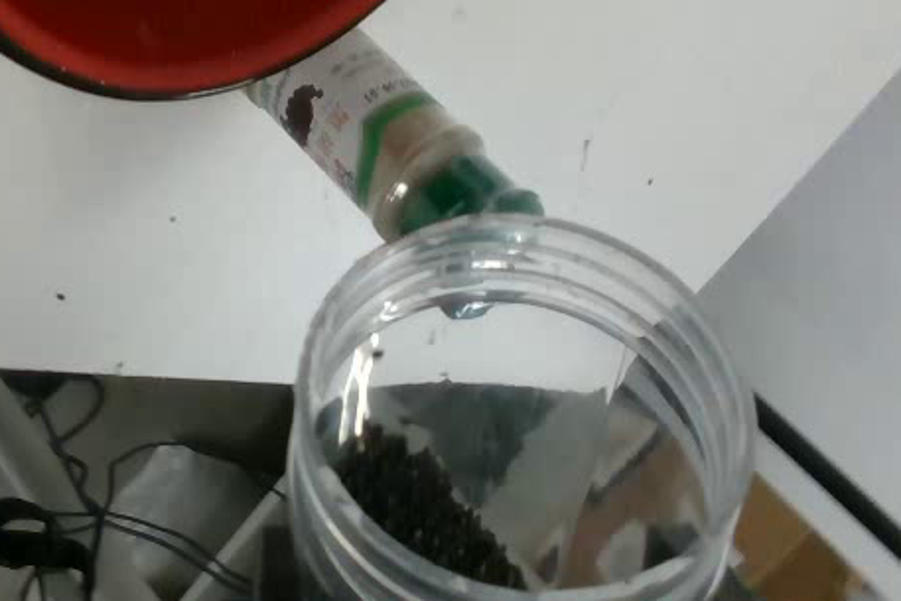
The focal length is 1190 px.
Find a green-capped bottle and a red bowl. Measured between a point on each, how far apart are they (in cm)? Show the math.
Green-capped bottle: pixel (403, 133), depth ≈ 32.2 cm
Red bowl: pixel (156, 16), depth ≈ 26.5 cm
Gap in the image plane ≈ 6.1 cm
Depth gap = 32.2 - 26.5 = 5.7 cm
Distance = √(gap in the image plane² + depth gap²) = √(6.1² + 5.7²) = 8.3 cm
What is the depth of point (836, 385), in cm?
104.5
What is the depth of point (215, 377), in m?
0.480
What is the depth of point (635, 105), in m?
0.530
